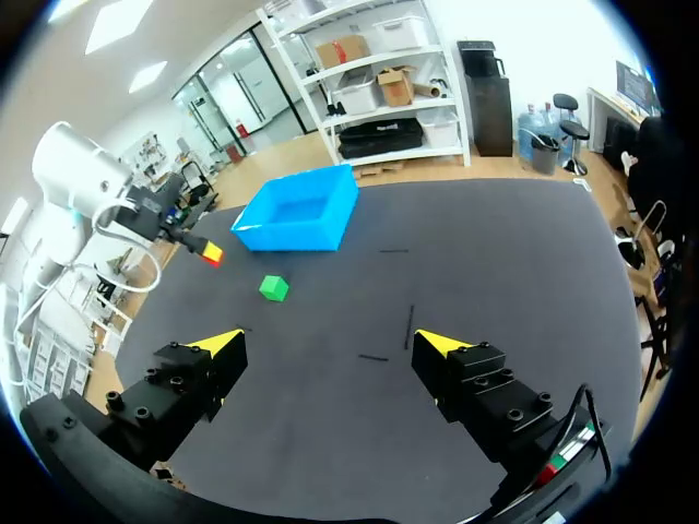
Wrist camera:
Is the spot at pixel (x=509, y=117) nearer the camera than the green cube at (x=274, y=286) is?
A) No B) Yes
A)

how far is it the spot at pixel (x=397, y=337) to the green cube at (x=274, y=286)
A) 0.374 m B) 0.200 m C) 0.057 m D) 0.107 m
B)

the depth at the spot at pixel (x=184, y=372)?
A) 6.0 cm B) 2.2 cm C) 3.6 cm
A)

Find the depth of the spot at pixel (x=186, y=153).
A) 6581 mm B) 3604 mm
B)

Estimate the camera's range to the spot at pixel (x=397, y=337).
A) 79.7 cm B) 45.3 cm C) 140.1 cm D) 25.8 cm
D)

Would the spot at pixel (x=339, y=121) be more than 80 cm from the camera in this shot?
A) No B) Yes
B)

